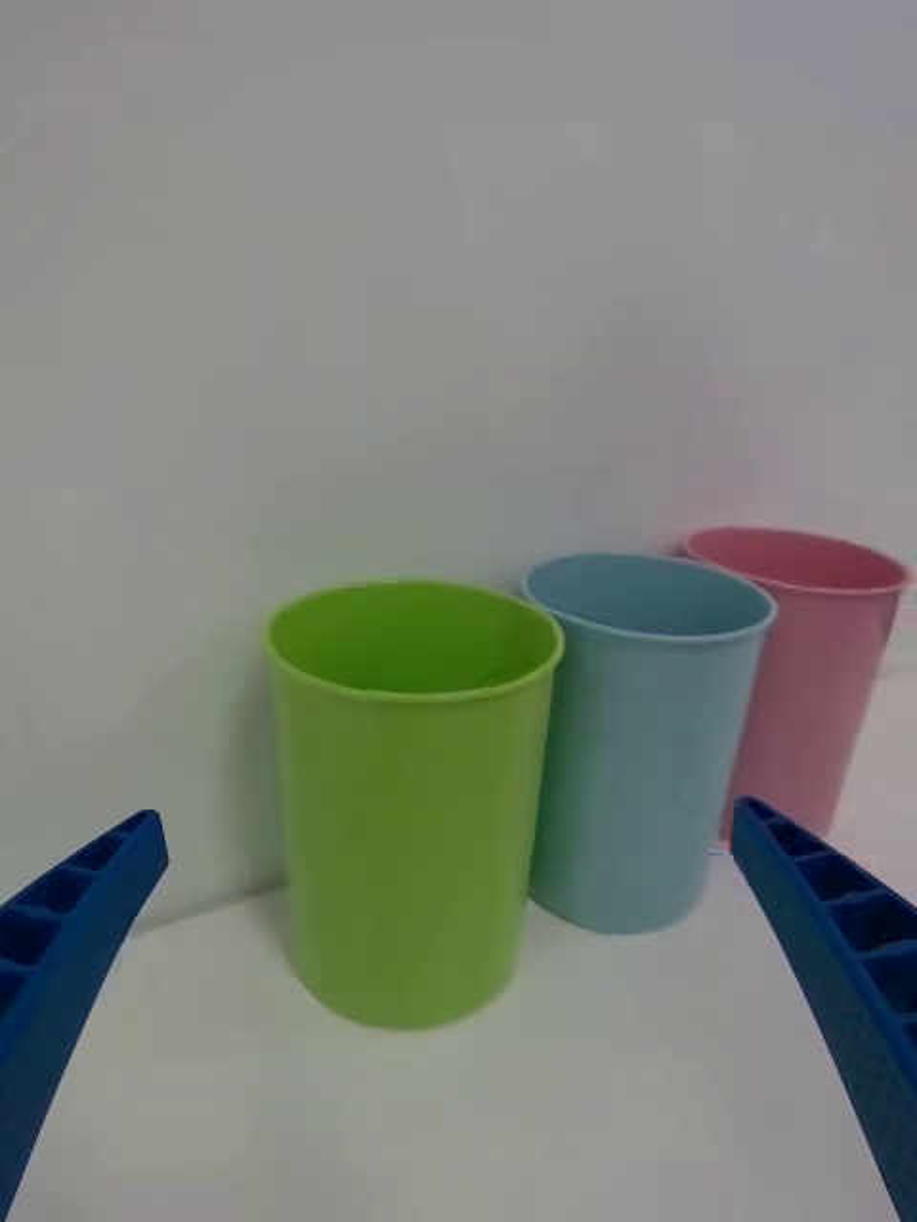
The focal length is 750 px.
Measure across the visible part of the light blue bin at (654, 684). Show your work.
True span: about 26.2 cm
Opposite edges: (649, 556), (649, 928)
Span in the image = 928 - 556 = 372 px
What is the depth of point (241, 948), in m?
0.485
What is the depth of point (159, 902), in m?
0.497
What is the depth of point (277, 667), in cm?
37.2
